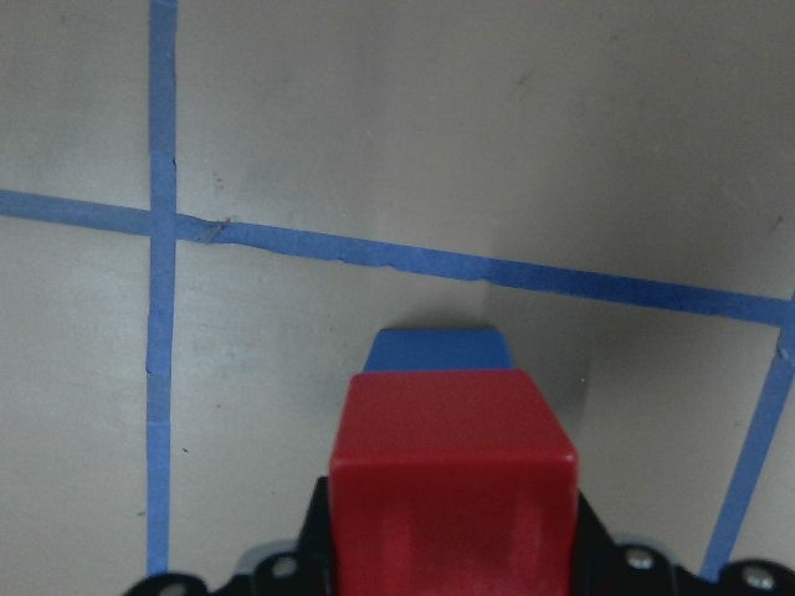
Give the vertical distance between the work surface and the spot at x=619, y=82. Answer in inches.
0.0 in
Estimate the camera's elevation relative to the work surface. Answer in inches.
8.2 in
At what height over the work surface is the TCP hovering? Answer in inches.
2.8 in
